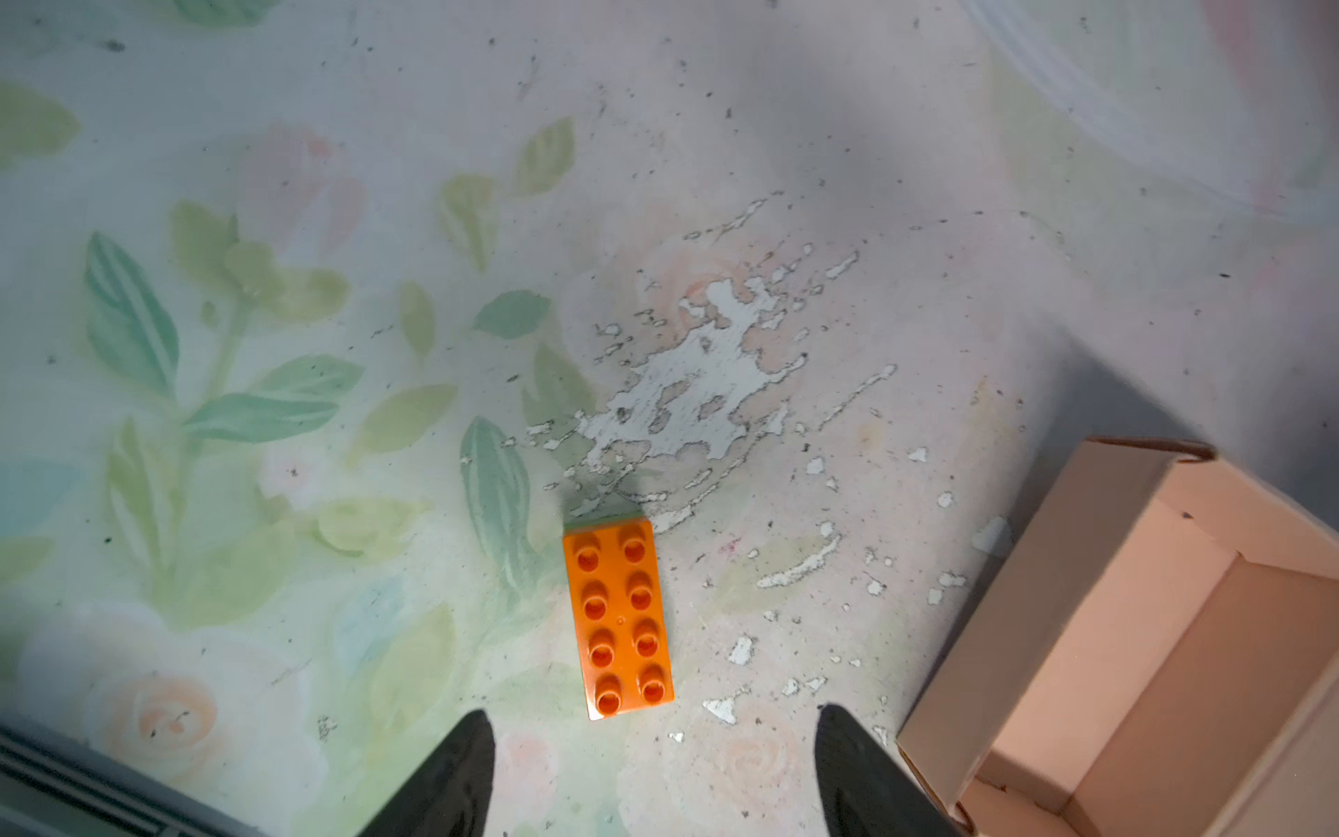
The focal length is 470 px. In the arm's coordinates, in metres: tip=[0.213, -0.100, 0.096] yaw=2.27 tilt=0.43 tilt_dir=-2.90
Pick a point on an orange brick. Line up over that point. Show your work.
Orange brick: at (618, 619)
Where the gripper would land: (606, 595)
Offset right in the picture ≈ 0.005 m
Offset up in the picture ≈ -0.009 m
Picture right, in the arm's axes = (cos(yaw), sin(yaw)) = (cos(2.27), sin(2.27)) = (-0.644, 0.765)
Picture up, in the arm's axes = (-sin(yaw), cos(yaw)) = (-0.765, -0.644)
Move = offset right · picture right + offset up · picture up = 0.005 · (-0.644, 0.765) + (-0.009) · (-0.765, -0.644) = (0.004, 0.010) m
Target = tip + move = (0.213, -0.100) + (0.004, 0.010) = (0.217, -0.090) m
Length of the move = √(0.004² + 0.010²) = 0.011 m
Lined up already (within 0.02 m)? 0.011 < 0.02, so yes
